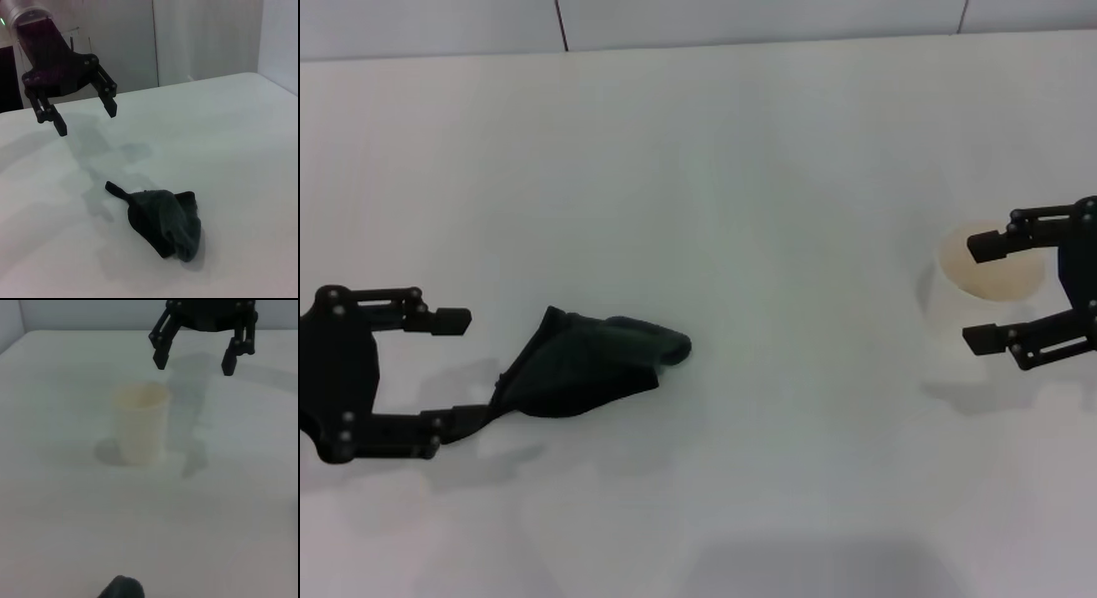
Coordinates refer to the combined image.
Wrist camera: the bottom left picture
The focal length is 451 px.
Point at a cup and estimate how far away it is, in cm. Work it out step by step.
Location: (139, 423)
Endpoints: (142, 382), (142, 464)
Apparent span = 464 - 382 = 82 px
Actual span ≈ 9.4 cm
Distance from the camera = focal length × actual span / apparent span = 451 × 9.4 / 82 = 51.7 cm
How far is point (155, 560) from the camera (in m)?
0.399
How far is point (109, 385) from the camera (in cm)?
72.2
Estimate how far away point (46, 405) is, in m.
0.677
